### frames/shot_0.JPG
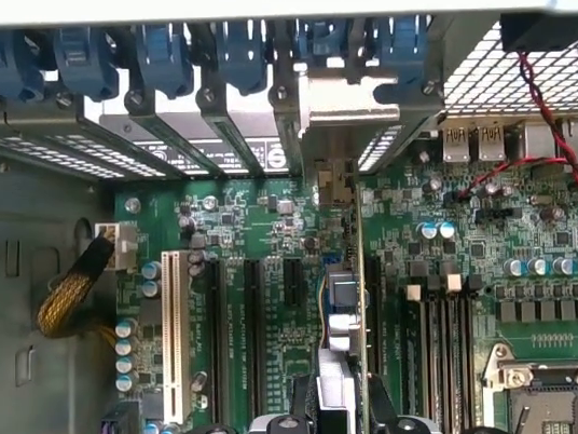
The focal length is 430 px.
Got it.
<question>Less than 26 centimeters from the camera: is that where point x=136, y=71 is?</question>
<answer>Yep</answer>
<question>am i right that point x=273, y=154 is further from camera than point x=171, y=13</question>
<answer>Yep</answer>
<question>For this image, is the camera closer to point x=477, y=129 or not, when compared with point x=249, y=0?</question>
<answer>Nope</answer>
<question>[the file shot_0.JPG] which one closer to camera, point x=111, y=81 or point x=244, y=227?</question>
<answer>Point x=111, y=81</answer>
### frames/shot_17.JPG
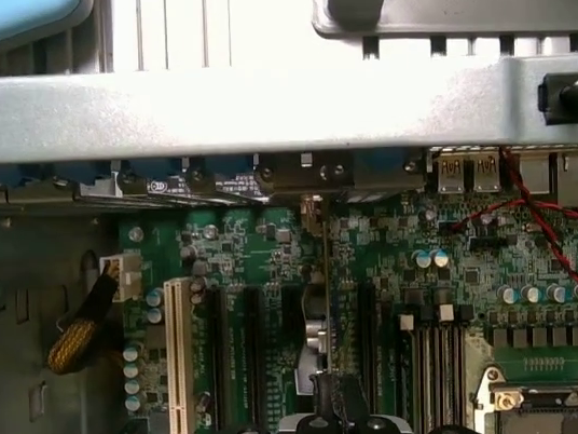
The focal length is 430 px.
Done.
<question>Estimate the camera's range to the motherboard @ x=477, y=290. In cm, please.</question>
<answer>22.5 centimeters</answer>
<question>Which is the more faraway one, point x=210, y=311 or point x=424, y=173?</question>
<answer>Point x=210, y=311</answer>
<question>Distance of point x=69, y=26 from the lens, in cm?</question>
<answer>24.0 centimeters</answer>
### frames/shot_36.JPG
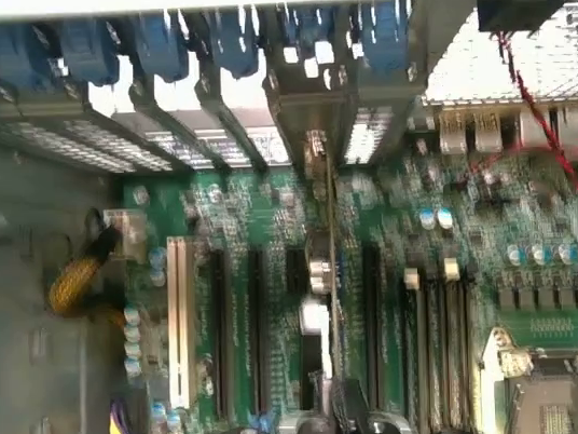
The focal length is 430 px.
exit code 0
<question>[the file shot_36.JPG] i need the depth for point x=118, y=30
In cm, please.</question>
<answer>12.2 centimeters</answer>
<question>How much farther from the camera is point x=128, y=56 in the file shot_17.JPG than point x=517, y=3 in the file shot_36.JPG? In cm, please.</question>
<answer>16.7 centimeters</answer>
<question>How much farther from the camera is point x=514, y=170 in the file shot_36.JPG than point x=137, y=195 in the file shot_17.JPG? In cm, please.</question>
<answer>9.7 centimeters</answer>
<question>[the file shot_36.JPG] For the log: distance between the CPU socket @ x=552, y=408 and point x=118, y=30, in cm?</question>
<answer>25.9 centimeters</answer>
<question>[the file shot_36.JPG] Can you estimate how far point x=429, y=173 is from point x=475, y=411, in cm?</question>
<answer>12.9 centimeters</answer>
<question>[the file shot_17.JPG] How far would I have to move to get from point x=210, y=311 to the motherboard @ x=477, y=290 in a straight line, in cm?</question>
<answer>14.5 centimeters</answer>
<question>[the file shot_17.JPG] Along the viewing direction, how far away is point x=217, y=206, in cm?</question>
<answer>23.6 centimeters</answer>
